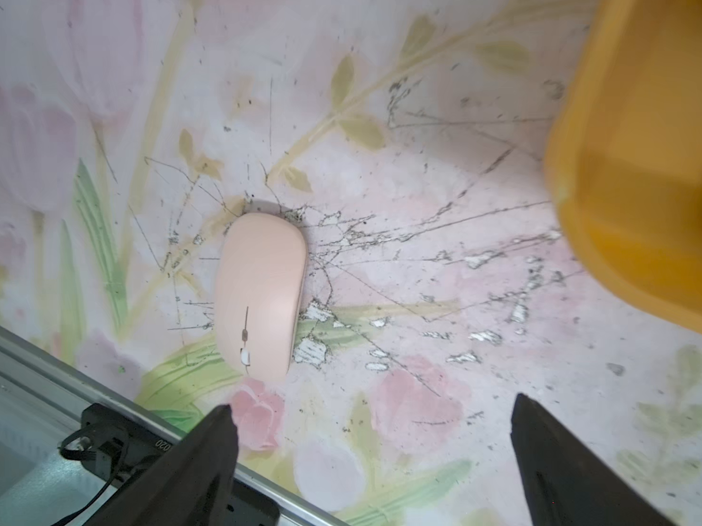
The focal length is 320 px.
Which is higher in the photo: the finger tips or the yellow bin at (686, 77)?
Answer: The yellow bin at (686, 77) is higher in the photo.
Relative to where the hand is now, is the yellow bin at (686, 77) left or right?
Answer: The yellow bin at (686, 77)? right.
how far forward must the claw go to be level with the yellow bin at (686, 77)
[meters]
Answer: Looks like 0.093 m.
